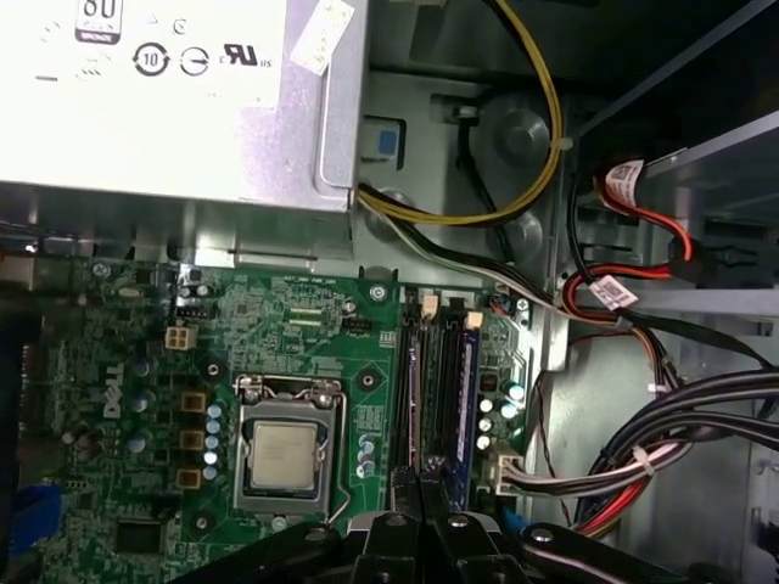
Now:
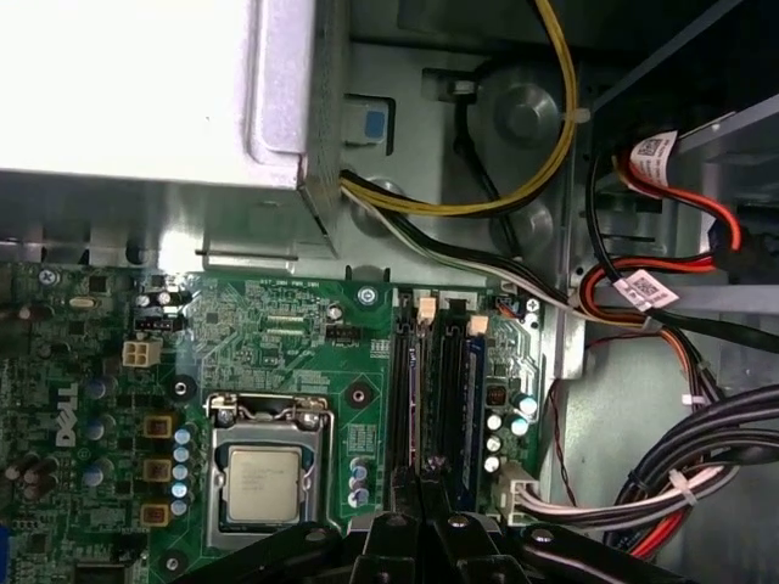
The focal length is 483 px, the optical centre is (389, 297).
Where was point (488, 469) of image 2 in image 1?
[480, 446]
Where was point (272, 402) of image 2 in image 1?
[292, 383]
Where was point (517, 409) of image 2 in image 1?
[507, 395]
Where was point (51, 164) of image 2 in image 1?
[179, 192]
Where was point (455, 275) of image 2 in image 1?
[455, 276]
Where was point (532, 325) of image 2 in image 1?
[522, 322]
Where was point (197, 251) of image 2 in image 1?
[230, 250]
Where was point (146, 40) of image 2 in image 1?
[246, 108]
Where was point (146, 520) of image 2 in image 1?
[181, 483]
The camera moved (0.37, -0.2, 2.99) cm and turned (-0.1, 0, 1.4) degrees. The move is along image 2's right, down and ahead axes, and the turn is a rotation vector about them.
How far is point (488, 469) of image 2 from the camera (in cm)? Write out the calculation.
Same point in image 1: (480, 446)
Lens distortion: small
Corrected for the turn = (480, 446) rotated by (0.1, 0, -1.4) degrees = (484, 443)
Shift in y = 443 - 469 = -26 px
Pixels from centre = 443 - 297 = 146 px
Depth = (focal length × move down - pixels from centre × move ahead) / shift = (483 × (-0.2) - 146 × 2.99) / (-26) = (-96.6 - 436.54) / (-26) = -533.14 / (-26) = 20.5 cm
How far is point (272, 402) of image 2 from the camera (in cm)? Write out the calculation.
Same point in image 1: (292, 383)
Lens distortion: small
Corrected for the turn = (292, 383) rotated by (0.1, 0, -1.4) degrees = (294, 384)
Shift in x = 294 - 272 = 22 px
Pixels from centre = 294 - 389 = -95 px
Depth = (focal length × move right - pixels from centre × move ahead) / shift = (483 × 0.37 - (-95) × 2.99) / 22 = (178.71 - (-284.05)) / 22 = 462.76 / 22 = 21.0 cm
